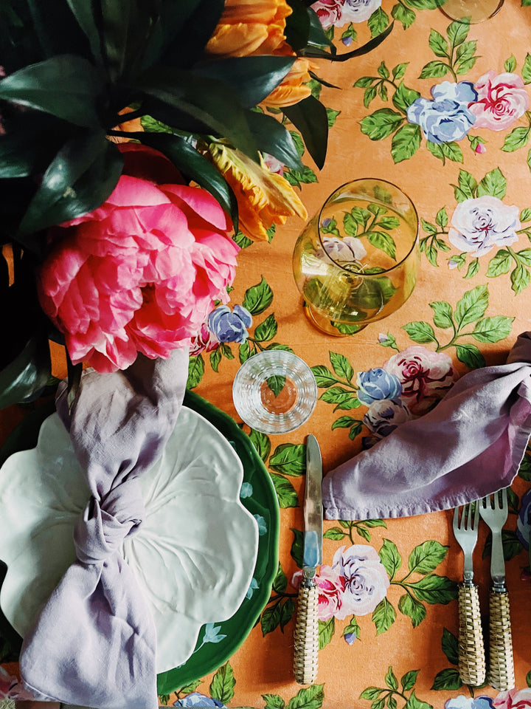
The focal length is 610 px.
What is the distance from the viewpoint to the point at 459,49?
70 cm

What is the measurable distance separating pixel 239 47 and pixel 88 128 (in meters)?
0.07

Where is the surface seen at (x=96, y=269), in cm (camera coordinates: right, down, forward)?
(-7, -4, 26)

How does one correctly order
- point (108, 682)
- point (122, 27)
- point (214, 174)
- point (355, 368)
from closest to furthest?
point (122, 27) < point (214, 174) < point (108, 682) < point (355, 368)

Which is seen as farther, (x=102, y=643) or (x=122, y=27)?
(x=102, y=643)

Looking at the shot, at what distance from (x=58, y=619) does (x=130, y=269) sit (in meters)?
0.42

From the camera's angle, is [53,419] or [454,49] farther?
[454,49]

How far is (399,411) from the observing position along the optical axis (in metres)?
0.66

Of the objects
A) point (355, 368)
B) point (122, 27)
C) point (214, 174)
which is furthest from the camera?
point (355, 368)

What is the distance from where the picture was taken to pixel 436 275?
0.68m

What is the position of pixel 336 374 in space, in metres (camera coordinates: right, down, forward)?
(0.08, 0.02, 0.66)

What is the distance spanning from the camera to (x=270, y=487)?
615mm

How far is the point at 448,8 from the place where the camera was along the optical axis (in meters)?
0.70

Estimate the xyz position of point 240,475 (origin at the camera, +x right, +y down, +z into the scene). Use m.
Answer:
(-0.02, 0.12, 0.61)

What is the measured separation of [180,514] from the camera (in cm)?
61

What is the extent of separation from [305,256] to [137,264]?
1.09 feet

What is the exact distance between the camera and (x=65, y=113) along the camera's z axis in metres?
0.21

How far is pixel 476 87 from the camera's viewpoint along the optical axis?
0.70 metres

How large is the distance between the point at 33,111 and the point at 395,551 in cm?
56

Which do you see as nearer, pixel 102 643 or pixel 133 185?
pixel 133 185

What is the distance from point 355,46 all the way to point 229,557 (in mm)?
566

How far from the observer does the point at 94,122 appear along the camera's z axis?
235mm

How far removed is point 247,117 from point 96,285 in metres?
0.10
